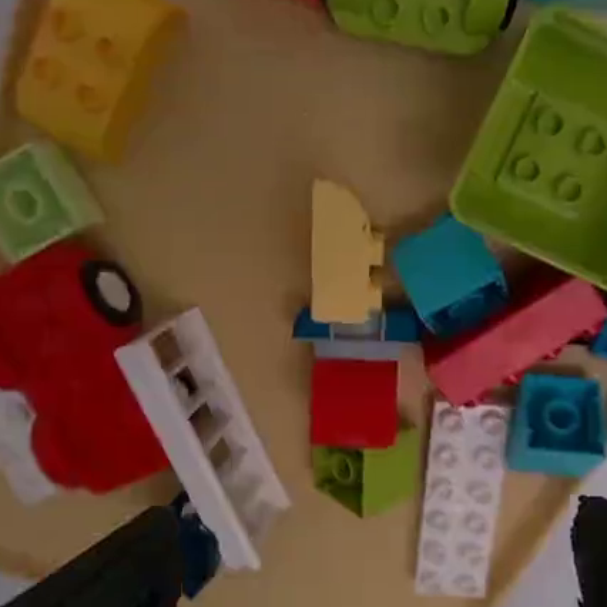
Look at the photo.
Q1. How wide must the gripper open to fit around the red block @ (x=355, y=401)?
A1. ~3.3 centimeters

Q2. Measure longest side of the white railing.
A2. ~9.4 centimeters

Q3. Estimate the real-world distance between the long red brick @ (x=515, y=331) and the long white plate @ (x=460, y=502).
A3. ~8.7 centimeters

Q4. How long would a straight line from the yellow block @ (x=96, y=60) to the white railing @ (x=201, y=438) be?
A4. ~13.9 centimeters

